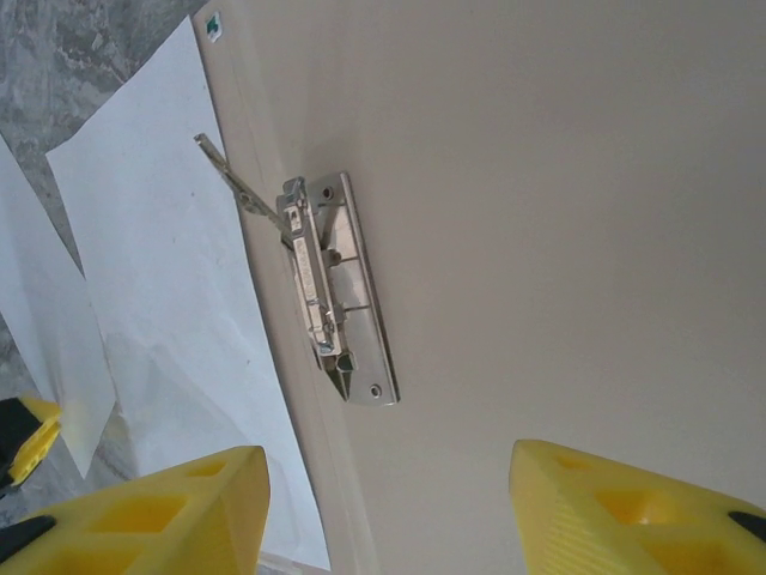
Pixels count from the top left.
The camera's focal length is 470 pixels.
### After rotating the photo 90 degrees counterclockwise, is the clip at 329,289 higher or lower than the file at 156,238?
higher

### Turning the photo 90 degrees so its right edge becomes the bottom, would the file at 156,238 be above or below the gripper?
above

